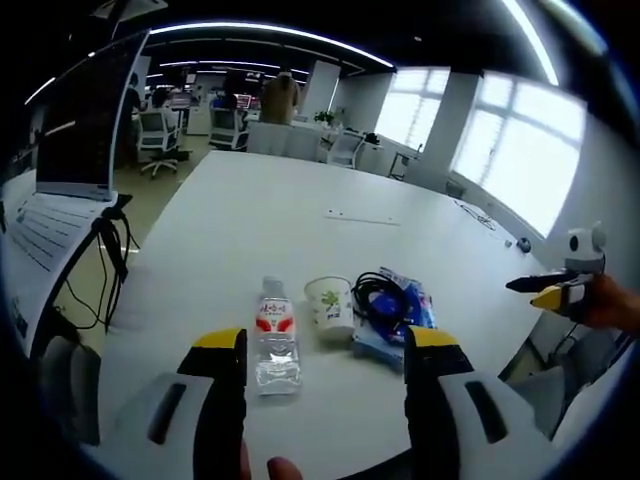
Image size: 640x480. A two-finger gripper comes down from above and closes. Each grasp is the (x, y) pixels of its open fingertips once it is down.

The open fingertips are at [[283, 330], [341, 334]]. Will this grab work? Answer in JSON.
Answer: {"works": false, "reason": "finger_hits_object"}

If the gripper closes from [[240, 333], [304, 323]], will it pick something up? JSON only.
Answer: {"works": true}

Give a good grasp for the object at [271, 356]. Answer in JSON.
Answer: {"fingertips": [[248, 337], [300, 333]]}

